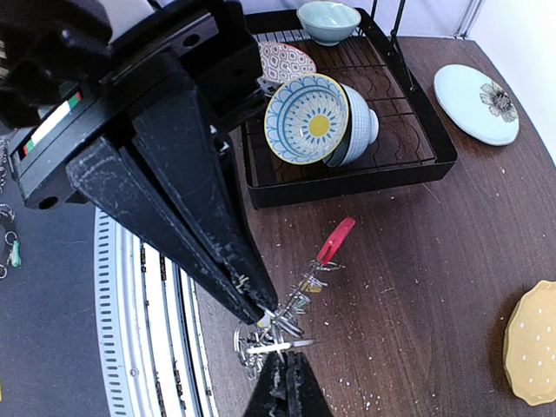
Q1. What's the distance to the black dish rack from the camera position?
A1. 41.6cm.

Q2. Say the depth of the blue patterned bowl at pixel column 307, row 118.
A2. 40.8cm.

